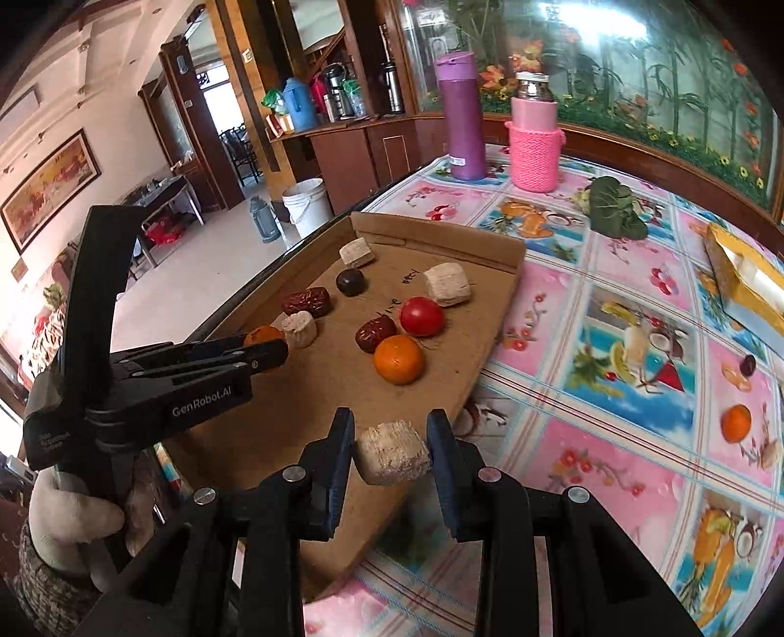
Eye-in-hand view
How wide is the orange seen at [398, 359], for grasping purposes? Report lengths in centimetres. No need to be exact. Digits only. -> 3
What's the z-distance of the pink knitted jar from the camera? Report lengths in centimetres. No need to be exact. Digits only. -> 33
What's the camera depth reading for the purple flask? Report lengths in centimetres. No need to be exact. Digits only. -> 33
From the camera, how far is the orange seen at [398, 359]? Report lengths in centimetres. No need to be exact. Digits only. -> 19
